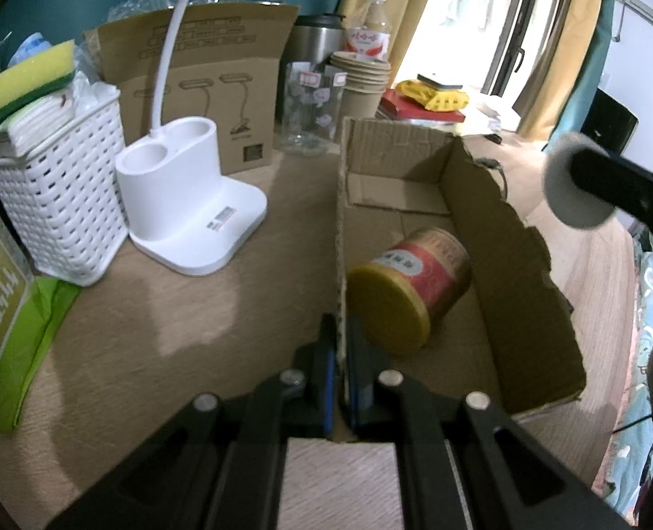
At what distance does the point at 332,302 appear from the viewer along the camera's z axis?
0.605 ft

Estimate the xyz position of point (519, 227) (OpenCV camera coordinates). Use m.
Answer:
(0.130, -0.024, 0.154)

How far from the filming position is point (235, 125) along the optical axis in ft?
0.747

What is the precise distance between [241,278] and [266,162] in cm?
15.0

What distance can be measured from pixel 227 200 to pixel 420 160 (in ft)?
0.639

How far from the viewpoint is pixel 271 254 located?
0.203 meters

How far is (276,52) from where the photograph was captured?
0.188 metres

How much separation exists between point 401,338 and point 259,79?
0.237 metres

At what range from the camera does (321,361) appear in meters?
0.090

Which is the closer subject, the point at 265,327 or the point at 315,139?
the point at 265,327

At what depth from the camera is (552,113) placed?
2.391ft

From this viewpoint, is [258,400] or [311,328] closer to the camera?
[258,400]

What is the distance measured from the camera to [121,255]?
0.588ft

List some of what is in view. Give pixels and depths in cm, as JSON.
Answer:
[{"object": "table", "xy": [181, 324], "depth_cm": 15.6}, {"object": "cardboard box", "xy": [517, 251], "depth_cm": 15.5}, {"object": "red can", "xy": [412, 283], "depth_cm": 12.7}]

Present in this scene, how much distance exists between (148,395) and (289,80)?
0.972 ft

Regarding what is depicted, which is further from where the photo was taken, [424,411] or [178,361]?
[178,361]

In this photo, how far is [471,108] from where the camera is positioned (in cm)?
48.4

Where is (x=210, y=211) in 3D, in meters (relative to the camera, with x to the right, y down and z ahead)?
(-0.093, -0.042, 0.206)
